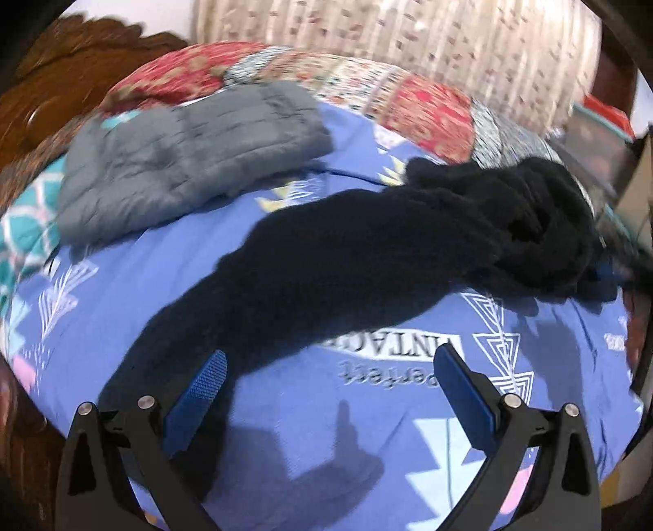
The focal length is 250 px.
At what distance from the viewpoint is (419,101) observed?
506mm

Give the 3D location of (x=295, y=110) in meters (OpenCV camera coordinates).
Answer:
(-0.054, -0.282, 0.352)

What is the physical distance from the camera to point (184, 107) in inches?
12.84

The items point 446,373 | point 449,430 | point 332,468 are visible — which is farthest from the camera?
point 449,430

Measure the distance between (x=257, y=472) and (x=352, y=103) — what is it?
0.670 m

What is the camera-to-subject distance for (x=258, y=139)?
322 mm

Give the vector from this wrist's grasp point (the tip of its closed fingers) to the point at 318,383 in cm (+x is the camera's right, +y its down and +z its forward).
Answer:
(-0.7, 5.8, 7.6)

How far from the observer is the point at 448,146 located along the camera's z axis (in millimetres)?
496

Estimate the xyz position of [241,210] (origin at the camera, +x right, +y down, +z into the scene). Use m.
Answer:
(-0.125, -0.097, 0.342)

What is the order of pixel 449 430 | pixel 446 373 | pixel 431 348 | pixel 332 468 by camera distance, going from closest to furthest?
pixel 446 373 < pixel 332 468 < pixel 449 430 < pixel 431 348

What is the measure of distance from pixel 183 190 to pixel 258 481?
35.6cm

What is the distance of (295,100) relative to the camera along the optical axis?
1.164ft

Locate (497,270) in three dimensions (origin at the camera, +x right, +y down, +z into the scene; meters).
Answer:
(0.229, -0.010, 0.281)

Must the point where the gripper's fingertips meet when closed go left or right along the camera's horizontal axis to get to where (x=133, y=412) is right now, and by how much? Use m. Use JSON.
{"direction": "left", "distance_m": 0.061}

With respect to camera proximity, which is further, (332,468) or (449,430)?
(449,430)

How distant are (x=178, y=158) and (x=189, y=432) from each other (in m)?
0.372

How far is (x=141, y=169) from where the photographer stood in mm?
269

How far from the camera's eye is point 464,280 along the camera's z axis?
11.70 inches

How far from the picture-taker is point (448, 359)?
0.092 m

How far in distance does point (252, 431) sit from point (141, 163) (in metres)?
0.379

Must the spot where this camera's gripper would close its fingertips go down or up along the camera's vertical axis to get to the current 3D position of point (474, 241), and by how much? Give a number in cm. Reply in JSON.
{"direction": "up", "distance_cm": 7.8}

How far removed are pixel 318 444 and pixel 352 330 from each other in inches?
4.38

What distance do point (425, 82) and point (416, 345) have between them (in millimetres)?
768

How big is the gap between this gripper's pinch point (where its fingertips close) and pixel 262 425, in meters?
0.111

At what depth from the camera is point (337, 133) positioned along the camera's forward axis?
18.73 inches

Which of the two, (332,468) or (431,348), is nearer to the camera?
(332,468)
